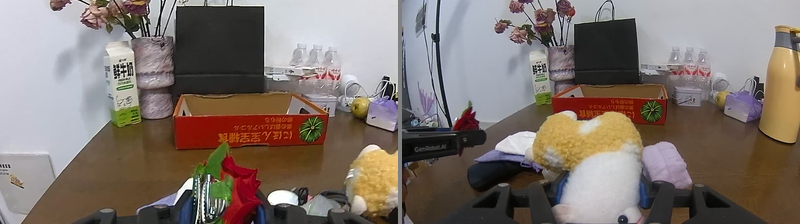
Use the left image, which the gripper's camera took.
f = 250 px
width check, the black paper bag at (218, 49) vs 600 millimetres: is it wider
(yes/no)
no
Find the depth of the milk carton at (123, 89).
Estimated at 623 millimetres.
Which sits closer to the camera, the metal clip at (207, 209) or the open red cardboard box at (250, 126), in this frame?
That's the metal clip.
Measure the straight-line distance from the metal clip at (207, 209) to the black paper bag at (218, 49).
607 millimetres or so.
